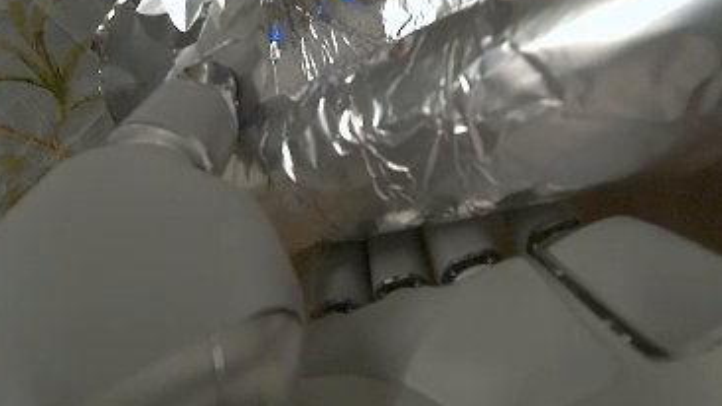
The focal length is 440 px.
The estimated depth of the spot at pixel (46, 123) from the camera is 41.0 centimeters.
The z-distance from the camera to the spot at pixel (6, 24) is 40.1 centimeters.
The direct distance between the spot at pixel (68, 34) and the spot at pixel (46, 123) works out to 9.8 centimeters.
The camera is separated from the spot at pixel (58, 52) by 43.2 centimeters.
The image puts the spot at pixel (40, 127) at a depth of 40.6 centimeters.
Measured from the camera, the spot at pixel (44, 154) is 40.4 centimeters away.
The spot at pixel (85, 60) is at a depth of 45.0 centimeters.
